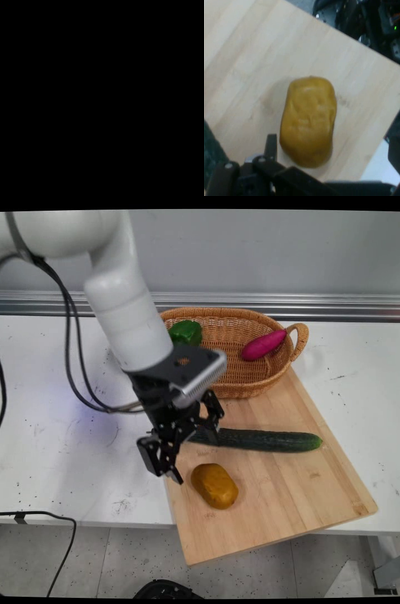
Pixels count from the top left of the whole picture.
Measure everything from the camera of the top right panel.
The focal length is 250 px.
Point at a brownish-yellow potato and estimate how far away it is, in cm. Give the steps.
Location: (309, 120)
Edge pixels: (302, 166), (313, 77)
Size in pixels = √((313 − 302)² + (166 − 77)²) = 90 px
Real size ≈ 9.0 cm
Depth = focal length × real size / size in pixels = 250 × 9.0 / 90 = 25.0 cm
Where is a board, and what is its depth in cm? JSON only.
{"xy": [240, 59], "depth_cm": 30.0}
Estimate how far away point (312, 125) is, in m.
0.238
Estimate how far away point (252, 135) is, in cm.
28.4
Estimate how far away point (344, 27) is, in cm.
69.1
